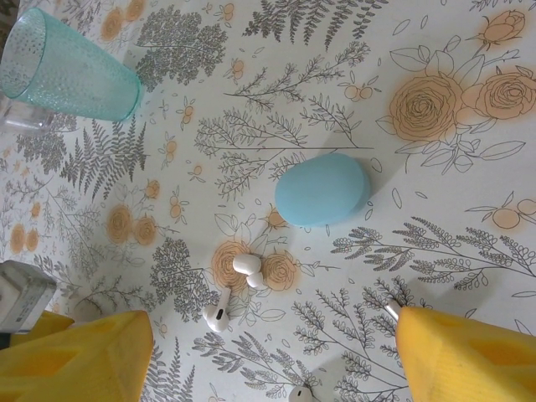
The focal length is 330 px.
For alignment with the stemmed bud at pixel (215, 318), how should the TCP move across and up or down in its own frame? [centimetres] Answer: Left: 4.0 cm / down: 10.7 cm.
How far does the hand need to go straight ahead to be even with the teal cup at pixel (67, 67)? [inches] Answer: Approx. 8.5 in.
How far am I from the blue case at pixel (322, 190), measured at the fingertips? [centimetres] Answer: Approx. 11.5 cm.
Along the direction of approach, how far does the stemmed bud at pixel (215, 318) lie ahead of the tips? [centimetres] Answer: Approx. 11.0 cm.
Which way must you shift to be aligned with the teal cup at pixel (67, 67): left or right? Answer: Left.
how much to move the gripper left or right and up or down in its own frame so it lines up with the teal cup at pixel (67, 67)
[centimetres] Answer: Left: 16.4 cm / up: 5.9 cm.
